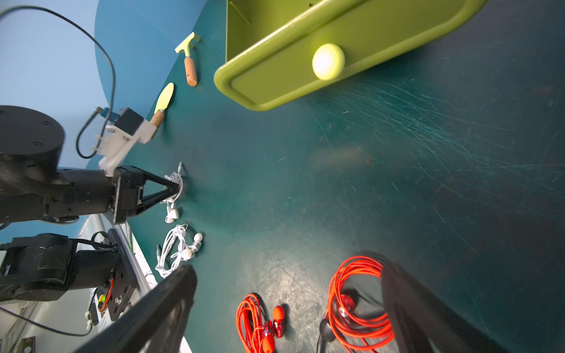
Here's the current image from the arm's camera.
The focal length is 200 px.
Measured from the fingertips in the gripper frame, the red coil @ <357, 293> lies 7cm to the right, 9cm down and 5cm forward.
